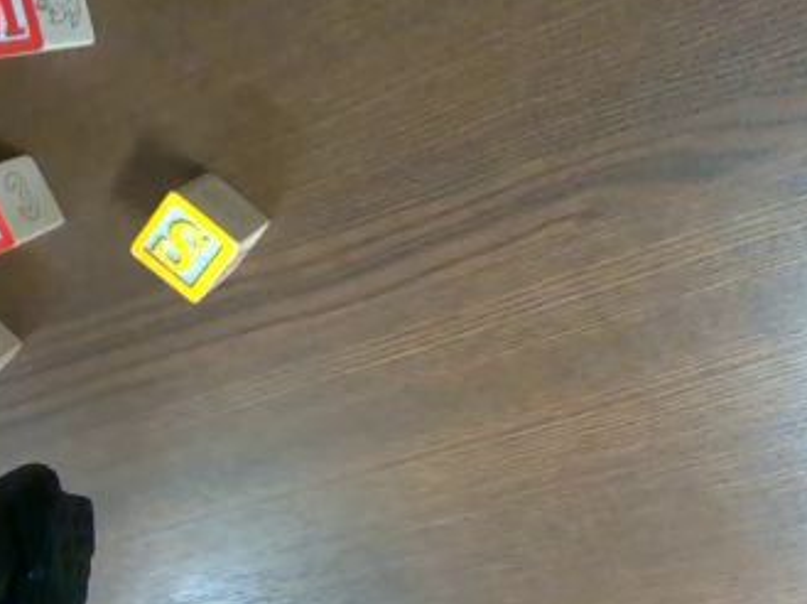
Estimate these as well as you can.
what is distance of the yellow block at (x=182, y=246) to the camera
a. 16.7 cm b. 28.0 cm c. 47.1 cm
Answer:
b. 28.0 cm
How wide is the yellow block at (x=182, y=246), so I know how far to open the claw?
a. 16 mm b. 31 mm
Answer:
b. 31 mm
